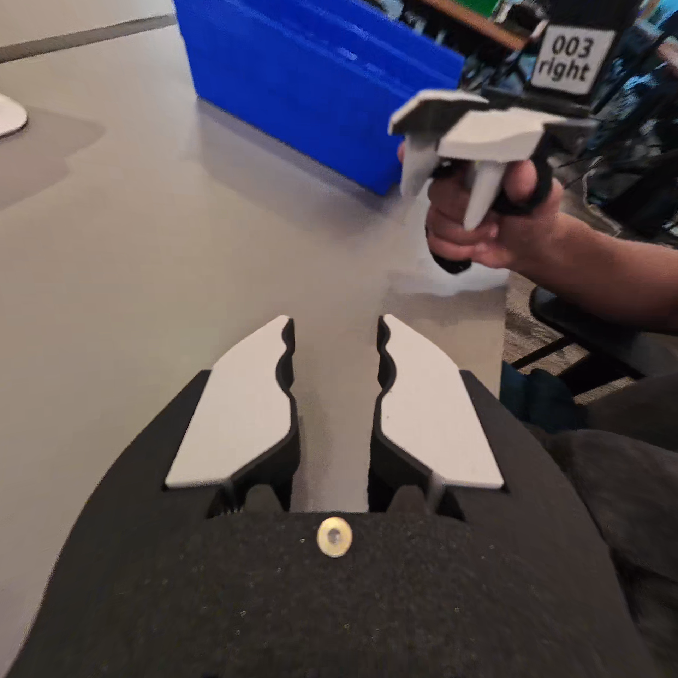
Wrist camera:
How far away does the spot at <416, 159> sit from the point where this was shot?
18.5 centimetres
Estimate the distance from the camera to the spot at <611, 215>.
234.6 centimetres
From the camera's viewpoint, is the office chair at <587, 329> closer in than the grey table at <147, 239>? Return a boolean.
false
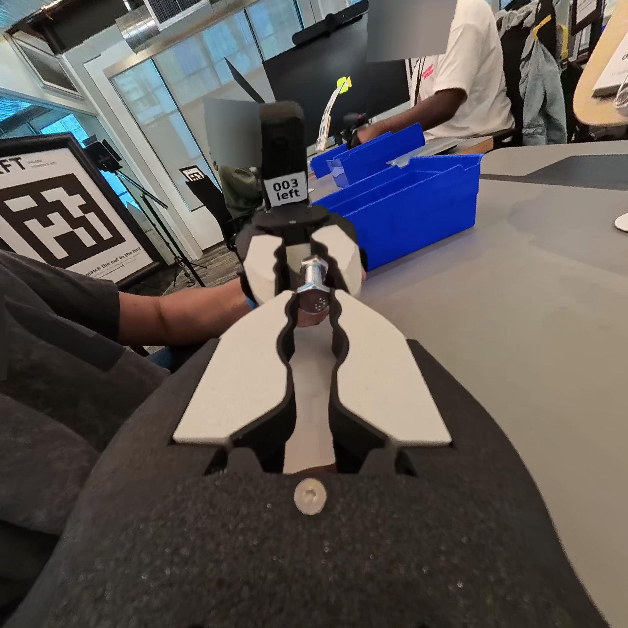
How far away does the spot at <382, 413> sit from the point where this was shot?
6.9 centimetres
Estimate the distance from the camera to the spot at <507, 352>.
22.6 centimetres
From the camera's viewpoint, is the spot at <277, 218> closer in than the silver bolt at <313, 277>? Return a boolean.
false
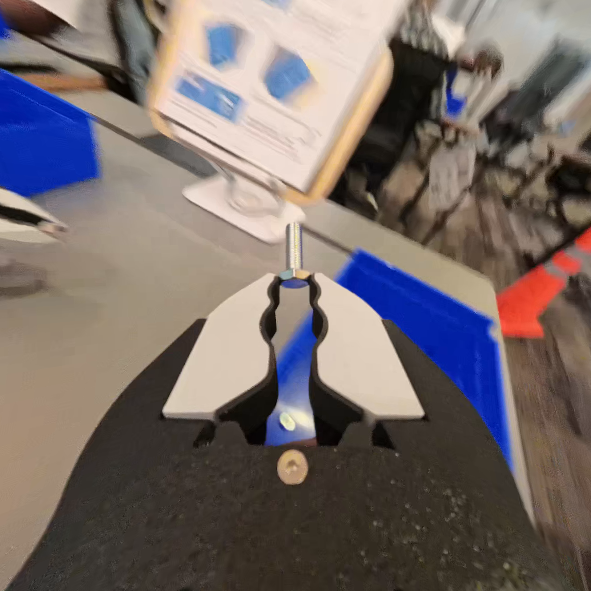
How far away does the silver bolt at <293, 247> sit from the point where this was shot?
14.7 centimetres
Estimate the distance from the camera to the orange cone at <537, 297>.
143.7 centimetres
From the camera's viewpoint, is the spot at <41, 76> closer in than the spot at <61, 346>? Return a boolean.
false
